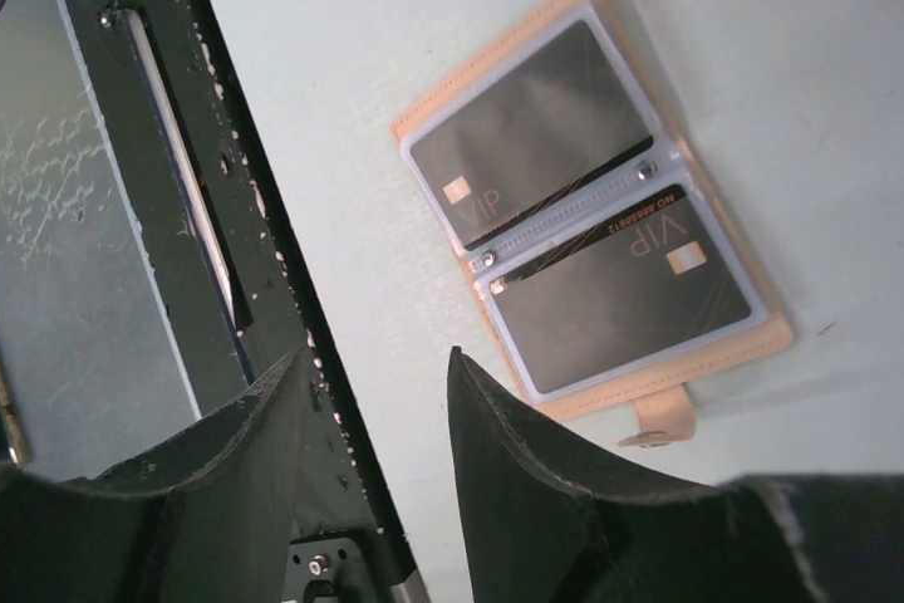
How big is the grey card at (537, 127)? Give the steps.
Actual span: about 8.5 cm
Opposite edges: (430, 190), (619, 81)
Span in pixels = sqrt((619 - 430)^2 + (190 - 81)^2) = 218 px
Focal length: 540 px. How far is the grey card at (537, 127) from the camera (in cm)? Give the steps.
Depth = focal length * actual span / span in pixels = 540 * 8.5 / 218 = 21.1 cm
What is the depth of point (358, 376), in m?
0.301
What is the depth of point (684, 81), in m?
0.197
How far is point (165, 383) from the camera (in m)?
0.397
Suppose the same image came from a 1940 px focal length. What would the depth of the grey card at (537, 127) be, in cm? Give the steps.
Depth = focal length * actual span / span in pixels = 1940 * 8.5 / 218 = 75.6 cm
